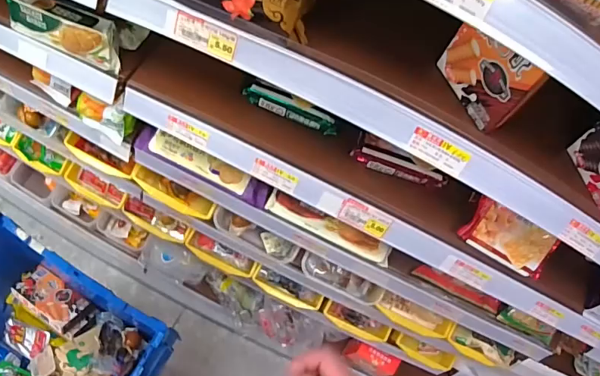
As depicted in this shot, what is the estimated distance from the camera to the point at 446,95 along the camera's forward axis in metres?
0.469

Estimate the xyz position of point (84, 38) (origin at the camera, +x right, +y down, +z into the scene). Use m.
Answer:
(-0.287, -0.203, 0.561)

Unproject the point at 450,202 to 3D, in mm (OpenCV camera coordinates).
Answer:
(212, 21, 634)

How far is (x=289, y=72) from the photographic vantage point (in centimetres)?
45.0

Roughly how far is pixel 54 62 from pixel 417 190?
1.852ft

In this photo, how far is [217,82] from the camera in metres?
0.620

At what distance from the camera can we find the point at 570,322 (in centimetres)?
64.7

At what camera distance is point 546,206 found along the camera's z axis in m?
0.459

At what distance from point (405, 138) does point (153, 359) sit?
1.924 ft

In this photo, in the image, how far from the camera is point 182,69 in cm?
62.0

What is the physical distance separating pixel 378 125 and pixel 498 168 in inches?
5.33

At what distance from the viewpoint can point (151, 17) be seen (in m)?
0.451

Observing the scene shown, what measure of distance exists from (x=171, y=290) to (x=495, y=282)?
1062 millimetres

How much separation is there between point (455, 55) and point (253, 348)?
1.275 metres

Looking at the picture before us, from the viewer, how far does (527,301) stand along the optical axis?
0.642 meters

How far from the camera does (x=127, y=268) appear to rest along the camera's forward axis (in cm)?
143.3

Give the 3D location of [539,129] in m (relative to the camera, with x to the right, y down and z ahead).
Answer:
(0.281, -0.063, 0.488)

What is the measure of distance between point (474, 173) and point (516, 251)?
22.1 centimetres
